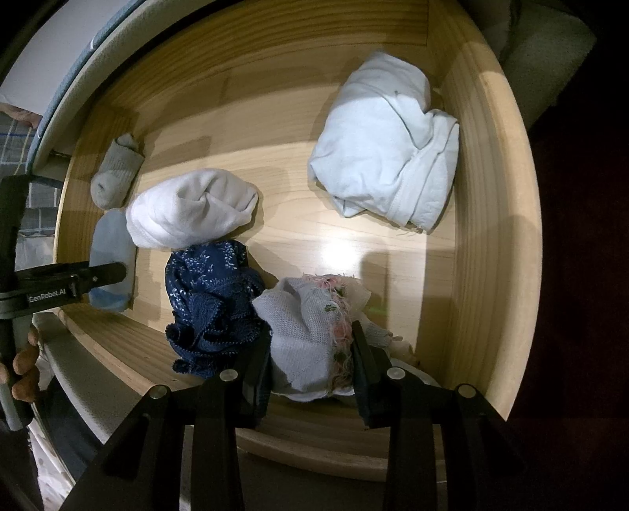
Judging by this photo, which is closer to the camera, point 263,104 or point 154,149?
point 263,104

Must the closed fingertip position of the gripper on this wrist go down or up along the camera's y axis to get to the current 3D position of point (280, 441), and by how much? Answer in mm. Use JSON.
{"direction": "down", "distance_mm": 36}

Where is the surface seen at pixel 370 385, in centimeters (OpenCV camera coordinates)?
(1.9, 4.0, 7.3)

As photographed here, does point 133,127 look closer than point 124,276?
No

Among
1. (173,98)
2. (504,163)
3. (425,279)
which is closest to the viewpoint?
(504,163)

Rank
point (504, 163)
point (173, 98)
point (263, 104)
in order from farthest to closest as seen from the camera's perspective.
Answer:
point (173, 98)
point (263, 104)
point (504, 163)

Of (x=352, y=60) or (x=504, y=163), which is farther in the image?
(x=352, y=60)

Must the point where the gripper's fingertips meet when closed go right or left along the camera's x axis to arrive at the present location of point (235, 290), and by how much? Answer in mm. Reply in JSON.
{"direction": "left", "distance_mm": 44}

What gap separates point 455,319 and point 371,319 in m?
0.050

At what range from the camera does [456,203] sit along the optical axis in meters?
0.124

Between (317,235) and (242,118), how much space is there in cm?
12.4

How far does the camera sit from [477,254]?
9.2cm

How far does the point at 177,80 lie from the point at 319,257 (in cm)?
27.1

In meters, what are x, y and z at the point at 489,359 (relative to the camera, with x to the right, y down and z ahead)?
(0.064, 0.034, 0.067)

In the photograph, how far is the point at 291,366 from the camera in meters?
0.091

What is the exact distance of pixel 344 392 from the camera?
97 mm

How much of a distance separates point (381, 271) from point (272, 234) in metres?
0.074

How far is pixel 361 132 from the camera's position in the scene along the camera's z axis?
0.106 meters

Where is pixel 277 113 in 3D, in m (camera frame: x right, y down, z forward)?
(-0.028, -0.120, 0.161)

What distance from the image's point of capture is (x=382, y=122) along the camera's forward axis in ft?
0.335

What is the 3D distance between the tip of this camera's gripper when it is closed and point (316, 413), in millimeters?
44

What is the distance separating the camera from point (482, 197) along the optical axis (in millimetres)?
85

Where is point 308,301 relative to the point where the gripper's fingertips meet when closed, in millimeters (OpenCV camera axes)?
(-4, -21, -24)

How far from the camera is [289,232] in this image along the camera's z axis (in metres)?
0.156

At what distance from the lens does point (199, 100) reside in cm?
18.6

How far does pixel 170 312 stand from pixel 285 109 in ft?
0.640

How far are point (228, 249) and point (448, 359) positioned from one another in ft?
0.490
